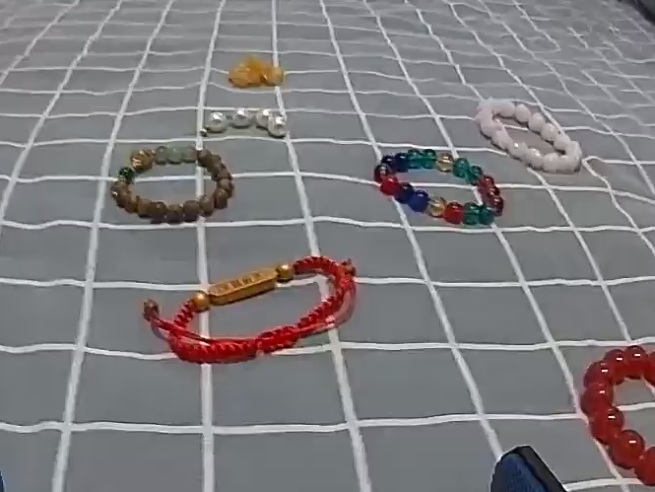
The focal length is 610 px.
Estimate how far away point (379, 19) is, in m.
0.54
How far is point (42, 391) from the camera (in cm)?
21.5
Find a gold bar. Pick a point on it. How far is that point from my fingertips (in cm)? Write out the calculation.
Where the fingertips would meet: pixel (244, 453), depth ≈ 13.1 cm
Gold bar: pixel (247, 286), depth ≈ 25.1 cm
Forward = object depth - fingertip depth = 25.1 - 13.1 = 12.0 cm
Right of the fingertips ≈ 0.1 cm
Down from the fingertips ≈ -3.8 cm
Total distance = √(forward² + right² + down²) = √(12.0² + 0.1² + (-3.8)²) = 12.6 cm
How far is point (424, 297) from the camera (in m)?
0.26
